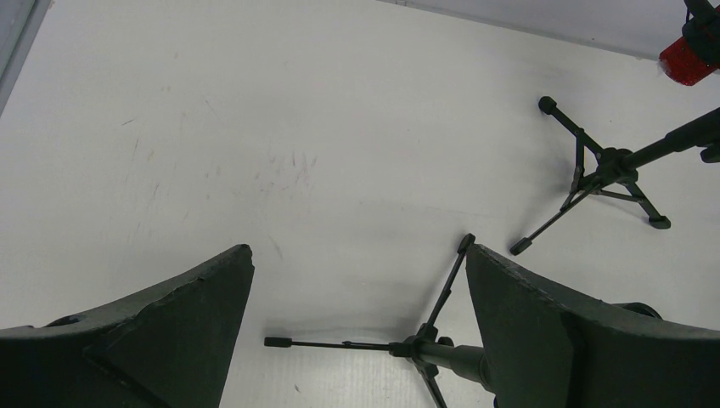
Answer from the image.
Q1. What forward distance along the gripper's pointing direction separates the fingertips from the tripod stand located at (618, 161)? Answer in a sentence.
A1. Depth-wise, along the approach, the tripod stand located at (618, 161) lies in front of the fingers by 6.7 in.

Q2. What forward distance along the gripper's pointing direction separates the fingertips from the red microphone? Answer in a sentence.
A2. Depth-wise, along the approach, the red microphone lies in front of the fingers by 7.6 in.

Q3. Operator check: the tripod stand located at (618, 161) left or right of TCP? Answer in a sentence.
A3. To bring the tool in line with the tripod stand located at (618, 161), nudge it right.

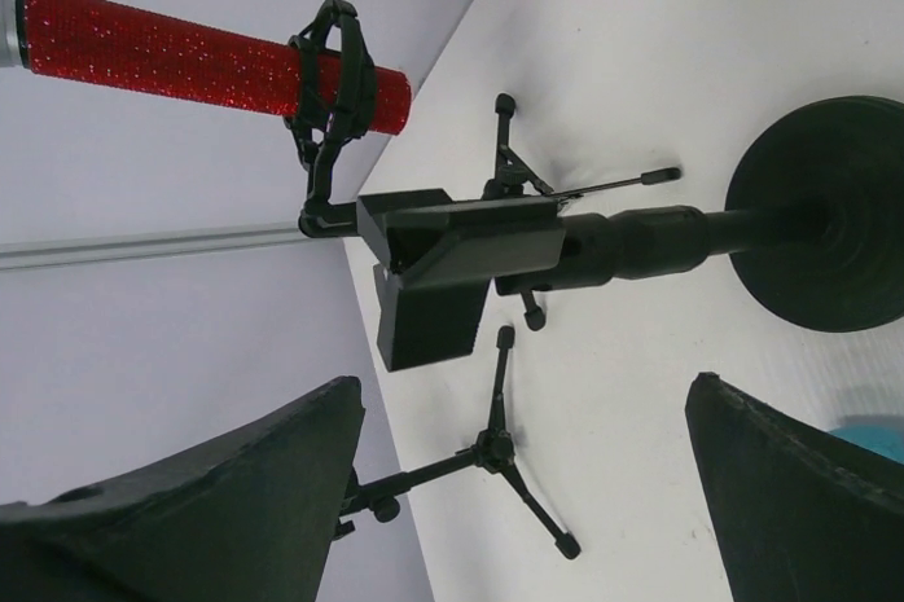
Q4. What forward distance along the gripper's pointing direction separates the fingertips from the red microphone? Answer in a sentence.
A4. Depth-wise, along the approach, the red microphone lies in front of the fingers by 7.1 in.

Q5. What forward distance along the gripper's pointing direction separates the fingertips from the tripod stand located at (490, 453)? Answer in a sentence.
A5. Depth-wise, along the approach, the tripod stand located at (490, 453) lies in front of the fingers by 6.1 in.

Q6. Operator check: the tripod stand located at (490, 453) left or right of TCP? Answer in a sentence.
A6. To bring the tool in line with the tripod stand located at (490, 453), nudge it left.

